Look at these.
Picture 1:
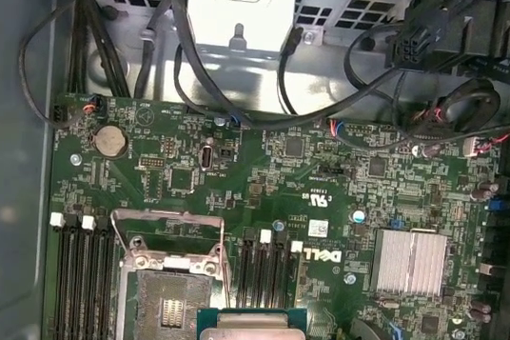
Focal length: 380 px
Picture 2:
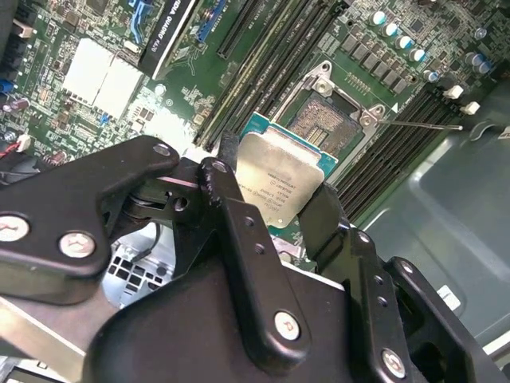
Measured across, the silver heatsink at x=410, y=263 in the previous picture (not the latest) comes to 1.9 inches.
